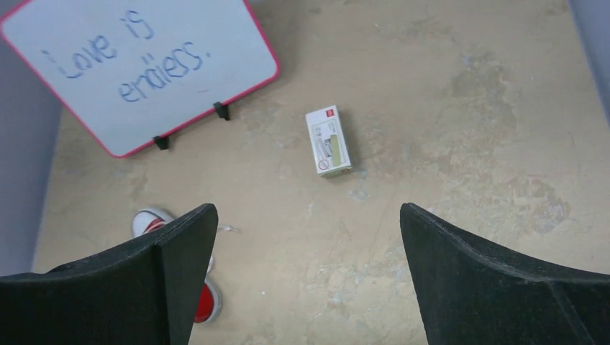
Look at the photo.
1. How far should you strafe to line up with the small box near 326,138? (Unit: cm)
2.8 cm right.
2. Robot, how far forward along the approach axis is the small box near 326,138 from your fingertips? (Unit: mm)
288 mm.
